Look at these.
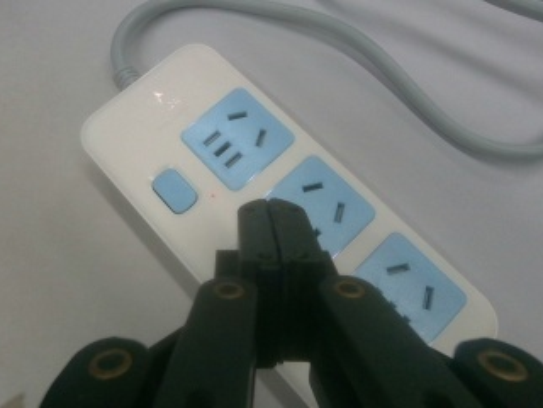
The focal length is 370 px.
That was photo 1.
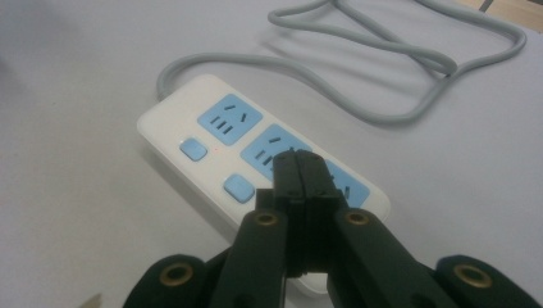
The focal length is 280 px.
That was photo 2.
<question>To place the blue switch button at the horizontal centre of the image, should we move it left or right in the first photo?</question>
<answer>right</answer>
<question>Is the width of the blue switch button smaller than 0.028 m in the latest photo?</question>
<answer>yes</answer>
